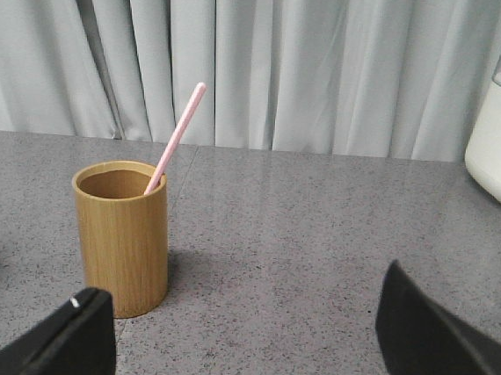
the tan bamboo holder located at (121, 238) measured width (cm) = 8
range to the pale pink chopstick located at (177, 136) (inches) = 15
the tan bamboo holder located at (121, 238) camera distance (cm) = 38
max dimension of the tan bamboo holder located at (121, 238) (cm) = 15
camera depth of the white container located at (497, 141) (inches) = 25
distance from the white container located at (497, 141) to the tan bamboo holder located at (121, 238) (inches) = 22
